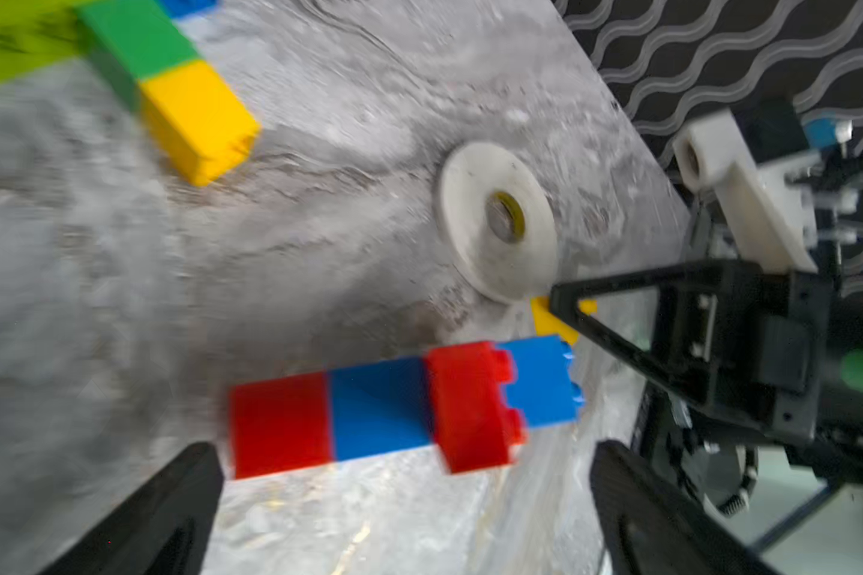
Taking the white disc as the fixed target, in which direction, right or left, must the yellow brick at 200,122 travel within the frame?
Answer:
Right
Looking at this photo, which direction (right or left) should the gripper shift to avoid the red-and-blue lego bar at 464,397?
Answer:
Left
Determine whether the yellow brick at 200,122 is down or up from the red-and-blue lego bar in the image.
Answer:
Up
Does sliding the yellow brick at 200,122 across to the white disc bring it closer to the camera or take it farther from the camera?
Answer:
Farther
Vertically in the frame, which direction is the white disc from the yellow brick at 200,122: down or up?
Answer:
Down
When the white disc is the comparison point, does the red-and-blue lego bar sit farther from the camera or closer to it?
Answer:
Closer
